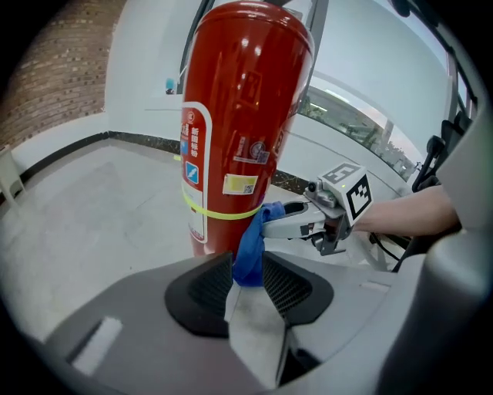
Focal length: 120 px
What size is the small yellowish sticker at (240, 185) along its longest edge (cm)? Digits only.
3.2
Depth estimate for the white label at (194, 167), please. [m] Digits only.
0.107
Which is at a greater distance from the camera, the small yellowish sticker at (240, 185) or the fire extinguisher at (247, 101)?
small yellowish sticker
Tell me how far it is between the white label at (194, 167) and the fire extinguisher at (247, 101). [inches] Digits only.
3.0
